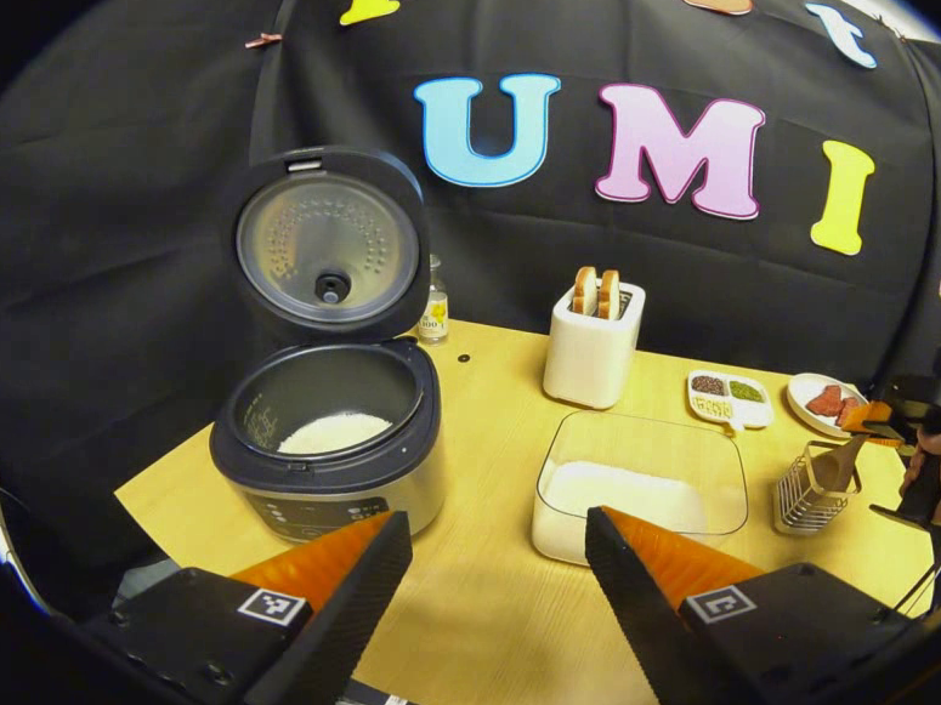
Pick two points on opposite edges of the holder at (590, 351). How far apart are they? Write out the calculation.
Real size ~ 13.0 cm
Edge pixels: (548, 333), (634, 350)
Size in pixels = sqrt((634 - 548)**2 + (350 - 333)**2) = 88 px
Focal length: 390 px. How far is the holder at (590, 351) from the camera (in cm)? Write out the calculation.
Distance from the camera = focal length * real size / size in pixels = 390 * 13.0 / 88 = 57.6 cm
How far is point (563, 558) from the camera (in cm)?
31.8
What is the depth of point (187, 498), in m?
0.338
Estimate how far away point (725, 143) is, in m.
0.598
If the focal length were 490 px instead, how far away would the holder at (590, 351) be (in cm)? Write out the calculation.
Distance from the camera = focal length * real size / size in pixels = 490 * 13.0 / 88 = 72.4 cm
